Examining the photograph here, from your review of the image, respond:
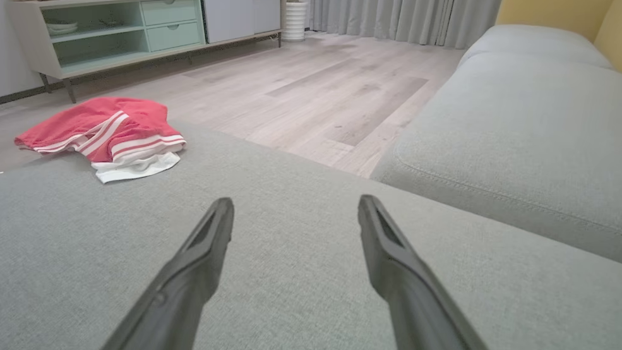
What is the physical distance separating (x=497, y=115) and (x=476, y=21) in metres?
3.06

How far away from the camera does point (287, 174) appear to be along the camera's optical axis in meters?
0.41

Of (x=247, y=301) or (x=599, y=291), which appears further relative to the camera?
(x=599, y=291)

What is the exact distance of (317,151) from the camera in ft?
4.17

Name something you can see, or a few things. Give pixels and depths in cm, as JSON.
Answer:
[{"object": "garment", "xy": [107, 127], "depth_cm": 39.8}]

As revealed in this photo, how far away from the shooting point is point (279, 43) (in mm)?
3065

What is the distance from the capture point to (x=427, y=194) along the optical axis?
508 mm

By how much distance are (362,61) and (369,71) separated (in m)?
0.30

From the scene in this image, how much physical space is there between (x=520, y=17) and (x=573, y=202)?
2365mm

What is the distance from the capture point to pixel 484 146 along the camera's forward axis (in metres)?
0.54

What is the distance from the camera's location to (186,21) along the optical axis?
2.06 metres

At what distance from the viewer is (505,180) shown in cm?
47.9

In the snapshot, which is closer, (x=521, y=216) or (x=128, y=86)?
(x=521, y=216)

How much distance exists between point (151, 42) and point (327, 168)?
77.67 inches

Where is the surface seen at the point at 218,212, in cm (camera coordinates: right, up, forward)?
(-3.0, -1.2, 9.9)

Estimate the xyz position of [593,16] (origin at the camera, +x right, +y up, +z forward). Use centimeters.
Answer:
(177.0, 99.7, 198.5)

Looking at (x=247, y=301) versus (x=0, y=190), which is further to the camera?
(x=0, y=190)

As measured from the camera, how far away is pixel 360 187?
398 mm
